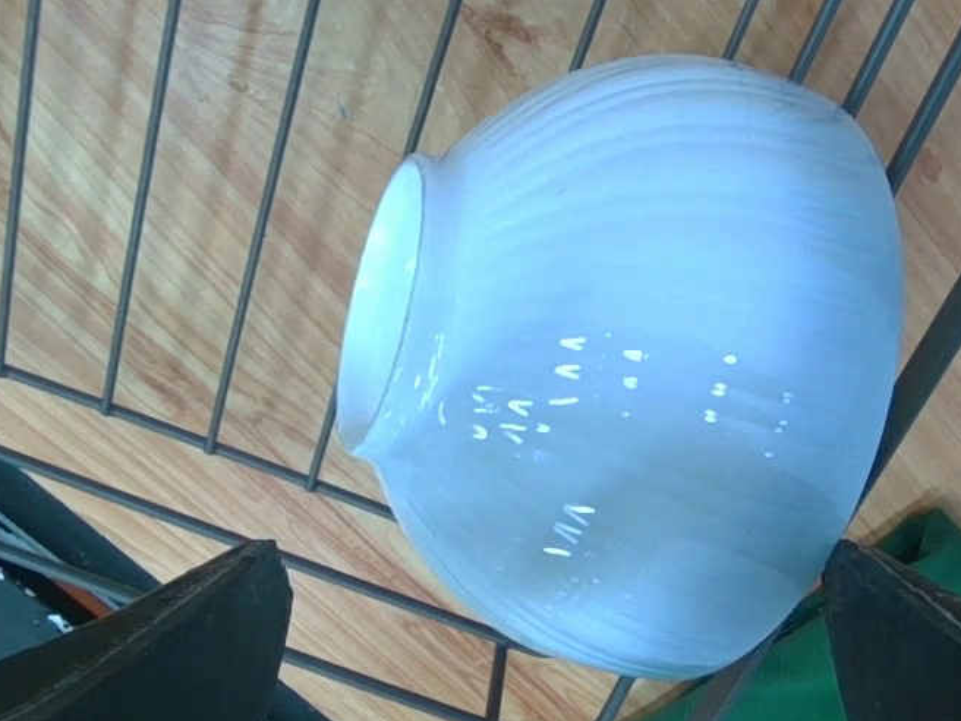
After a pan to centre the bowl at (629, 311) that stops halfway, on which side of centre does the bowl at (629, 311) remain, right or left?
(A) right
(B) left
A
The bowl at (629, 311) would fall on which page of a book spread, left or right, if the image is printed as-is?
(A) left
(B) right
B
